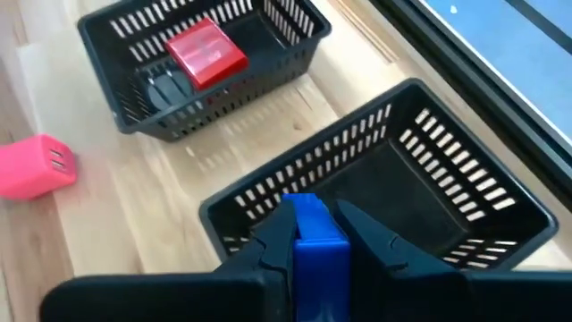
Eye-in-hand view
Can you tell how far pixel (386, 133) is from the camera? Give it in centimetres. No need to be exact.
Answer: 21 cm.
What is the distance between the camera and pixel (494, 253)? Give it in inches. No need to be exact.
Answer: 6 in.
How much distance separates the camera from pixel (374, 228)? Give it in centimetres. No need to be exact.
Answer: 8 cm.
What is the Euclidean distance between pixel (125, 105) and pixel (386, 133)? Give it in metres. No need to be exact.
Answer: 0.18 m.
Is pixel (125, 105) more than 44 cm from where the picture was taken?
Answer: No.
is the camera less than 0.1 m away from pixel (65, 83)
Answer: No.
